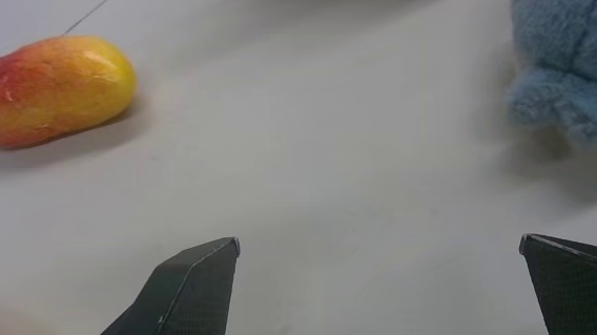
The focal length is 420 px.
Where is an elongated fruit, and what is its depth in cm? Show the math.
Pixel: (61, 86)
Endpoints: (44, 39), (73, 132)
Span in pixels = √((73 − 44)² + (132 − 39)²) = 97 px
Physical span ≈ 4.7 cm
Distance = focal length × physical span ÷ span in pixels = 420 × 4.7 ÷ 97 = 20.4 cm
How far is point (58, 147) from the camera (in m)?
0.217
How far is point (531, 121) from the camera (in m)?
0.145
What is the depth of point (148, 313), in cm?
6.4
